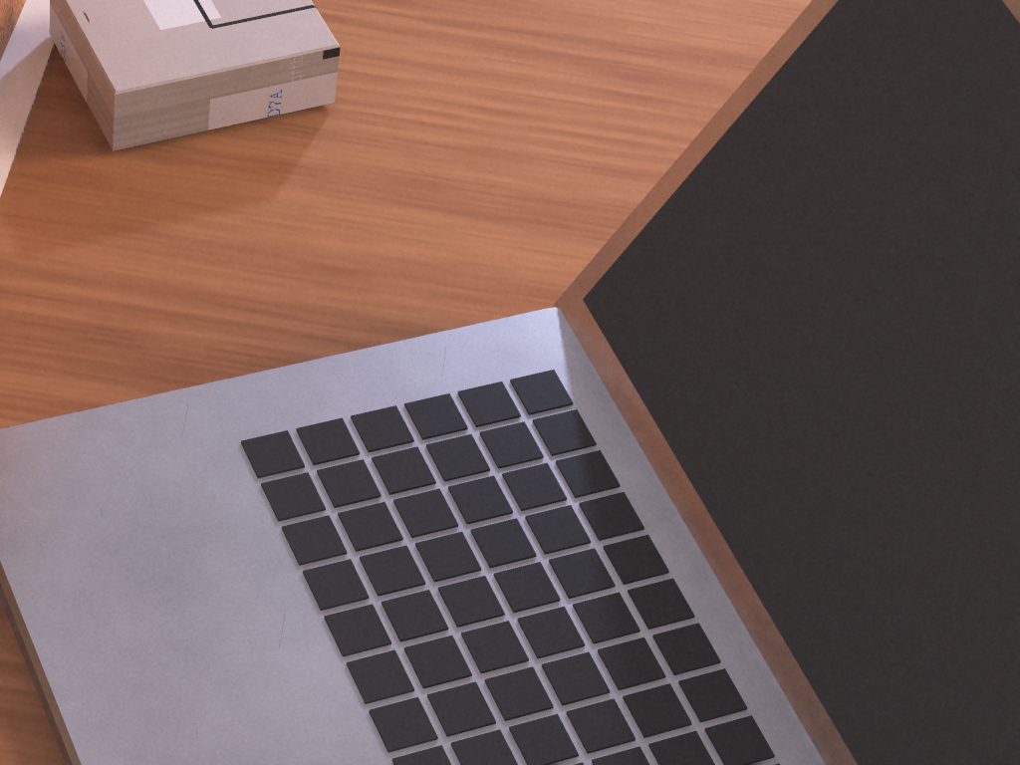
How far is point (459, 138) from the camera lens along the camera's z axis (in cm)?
114.5

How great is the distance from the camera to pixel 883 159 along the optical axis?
98.2 cm

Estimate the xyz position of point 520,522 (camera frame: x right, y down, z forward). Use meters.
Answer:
(0.003, 0.045, 1.005)

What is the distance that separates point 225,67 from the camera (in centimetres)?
111.2

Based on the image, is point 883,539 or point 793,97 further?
point 793,97

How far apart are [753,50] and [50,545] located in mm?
370

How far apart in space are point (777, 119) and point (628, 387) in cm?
10.2

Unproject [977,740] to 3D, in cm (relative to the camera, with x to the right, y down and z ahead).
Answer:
(13.6, 10.4, 91.3)

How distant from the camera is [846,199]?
38.96 inches

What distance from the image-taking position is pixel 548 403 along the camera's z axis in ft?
3.414

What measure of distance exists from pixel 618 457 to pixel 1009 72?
183mm

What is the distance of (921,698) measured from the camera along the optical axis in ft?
3.052

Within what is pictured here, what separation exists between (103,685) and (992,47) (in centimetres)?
33.1

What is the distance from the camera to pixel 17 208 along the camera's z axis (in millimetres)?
1093

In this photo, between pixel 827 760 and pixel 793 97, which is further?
pixel 793 97

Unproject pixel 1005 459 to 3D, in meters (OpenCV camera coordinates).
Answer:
(0.146, 0.023, 0.925)

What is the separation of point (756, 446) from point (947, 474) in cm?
7.8

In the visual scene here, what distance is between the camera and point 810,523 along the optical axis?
97.4 centimetres

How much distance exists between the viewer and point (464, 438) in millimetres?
1026

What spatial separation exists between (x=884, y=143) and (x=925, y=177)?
22mm
